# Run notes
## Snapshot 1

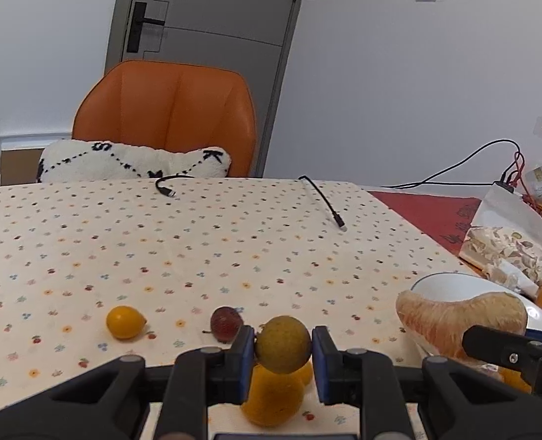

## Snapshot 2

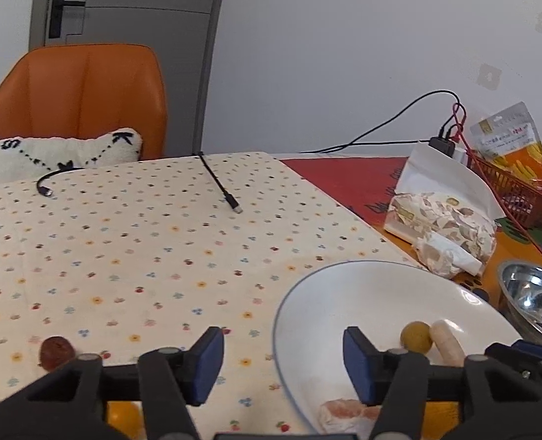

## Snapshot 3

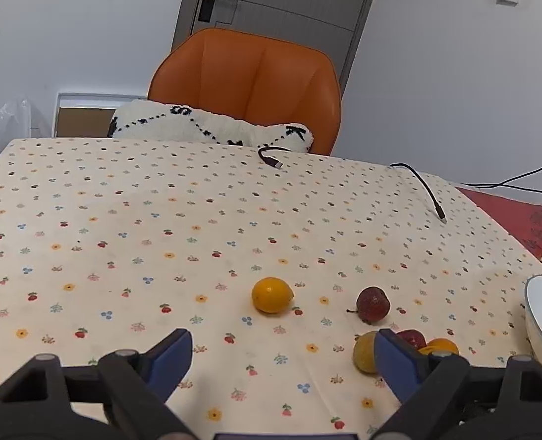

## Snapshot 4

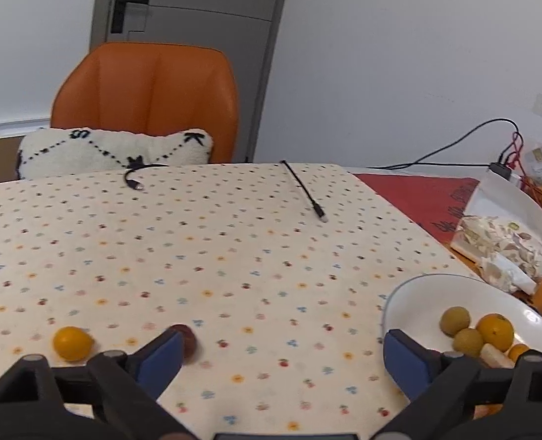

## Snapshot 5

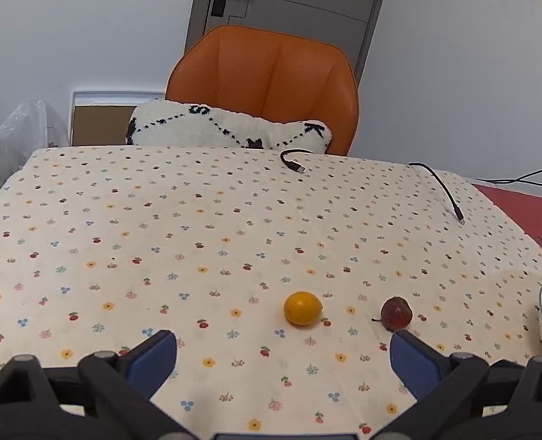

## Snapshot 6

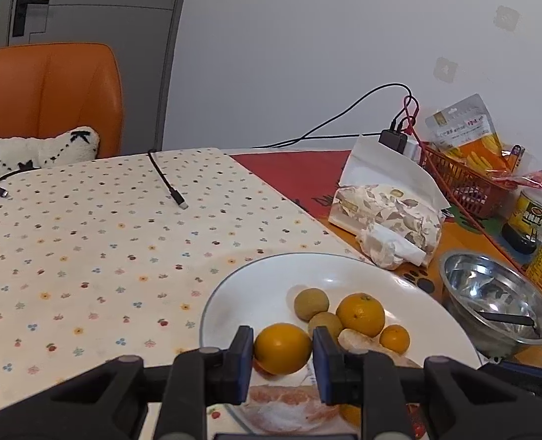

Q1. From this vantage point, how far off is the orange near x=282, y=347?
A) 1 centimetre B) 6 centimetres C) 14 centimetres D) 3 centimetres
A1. C

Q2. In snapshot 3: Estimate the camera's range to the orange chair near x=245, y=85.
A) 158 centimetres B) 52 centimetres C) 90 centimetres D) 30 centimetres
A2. C

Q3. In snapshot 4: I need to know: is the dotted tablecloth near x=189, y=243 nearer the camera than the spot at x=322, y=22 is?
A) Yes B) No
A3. A

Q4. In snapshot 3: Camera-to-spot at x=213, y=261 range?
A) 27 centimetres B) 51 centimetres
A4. A

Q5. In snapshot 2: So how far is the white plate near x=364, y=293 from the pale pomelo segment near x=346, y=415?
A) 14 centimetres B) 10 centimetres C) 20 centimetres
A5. A

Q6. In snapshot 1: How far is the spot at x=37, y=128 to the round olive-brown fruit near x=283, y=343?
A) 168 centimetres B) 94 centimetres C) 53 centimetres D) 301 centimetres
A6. A

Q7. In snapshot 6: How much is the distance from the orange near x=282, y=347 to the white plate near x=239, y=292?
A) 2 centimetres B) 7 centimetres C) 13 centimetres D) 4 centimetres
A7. C

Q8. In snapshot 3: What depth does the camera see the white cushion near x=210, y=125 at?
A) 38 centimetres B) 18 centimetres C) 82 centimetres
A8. C

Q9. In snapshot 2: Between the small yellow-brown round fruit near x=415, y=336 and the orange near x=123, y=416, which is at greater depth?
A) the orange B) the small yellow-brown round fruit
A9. B

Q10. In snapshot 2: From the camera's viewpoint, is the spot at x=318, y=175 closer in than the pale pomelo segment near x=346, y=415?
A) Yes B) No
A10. B

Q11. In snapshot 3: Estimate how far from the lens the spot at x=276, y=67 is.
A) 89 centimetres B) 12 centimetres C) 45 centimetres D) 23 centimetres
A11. A

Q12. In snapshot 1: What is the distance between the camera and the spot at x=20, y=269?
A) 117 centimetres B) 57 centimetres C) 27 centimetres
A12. C

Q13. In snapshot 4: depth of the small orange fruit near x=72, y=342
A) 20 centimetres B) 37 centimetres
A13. A

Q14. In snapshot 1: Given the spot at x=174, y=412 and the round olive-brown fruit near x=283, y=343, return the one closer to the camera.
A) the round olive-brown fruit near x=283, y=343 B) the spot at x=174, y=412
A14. B

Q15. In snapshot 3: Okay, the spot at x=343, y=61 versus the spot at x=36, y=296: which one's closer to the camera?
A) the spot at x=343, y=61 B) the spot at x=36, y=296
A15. B

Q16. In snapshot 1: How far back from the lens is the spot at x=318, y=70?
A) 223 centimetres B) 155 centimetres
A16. B

